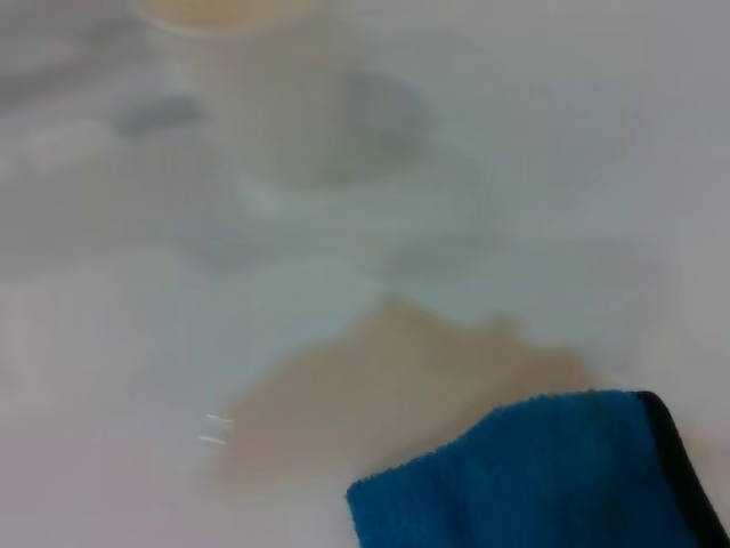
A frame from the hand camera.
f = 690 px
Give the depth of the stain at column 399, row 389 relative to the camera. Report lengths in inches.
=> About 9.9in
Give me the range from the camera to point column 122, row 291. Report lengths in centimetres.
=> About 28.3cm
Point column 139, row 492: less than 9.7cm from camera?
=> No
